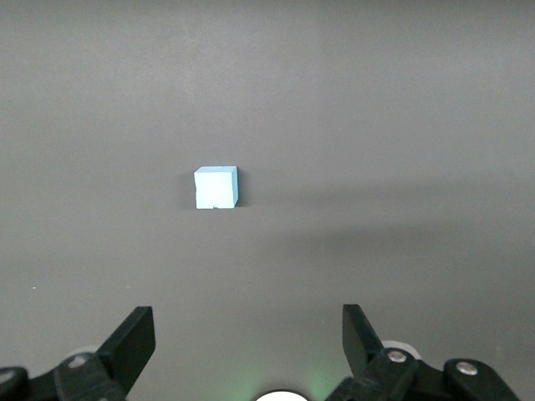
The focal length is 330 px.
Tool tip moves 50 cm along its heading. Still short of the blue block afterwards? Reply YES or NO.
NO

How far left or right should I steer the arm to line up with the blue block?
Best guess: 7.5 cm to the left.

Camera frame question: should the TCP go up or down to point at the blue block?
Up in the wrist-cam view.

